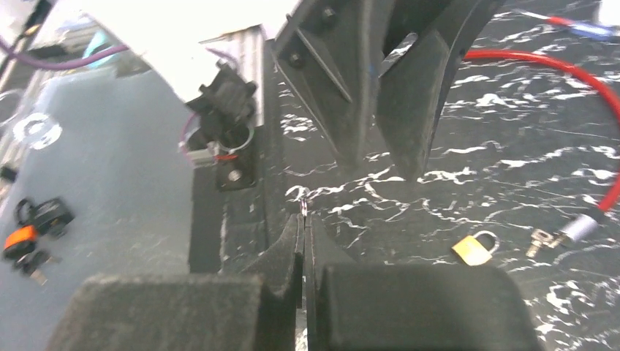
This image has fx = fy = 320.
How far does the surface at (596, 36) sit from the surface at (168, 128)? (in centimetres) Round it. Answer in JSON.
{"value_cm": 80}
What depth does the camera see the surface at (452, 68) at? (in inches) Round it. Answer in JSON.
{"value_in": 7}
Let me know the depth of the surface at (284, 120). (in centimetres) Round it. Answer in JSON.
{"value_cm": 58}
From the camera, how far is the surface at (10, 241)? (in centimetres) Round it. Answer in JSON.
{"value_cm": 52}
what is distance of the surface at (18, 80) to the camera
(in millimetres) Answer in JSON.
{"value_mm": 789}
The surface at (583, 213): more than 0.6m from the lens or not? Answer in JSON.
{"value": false}
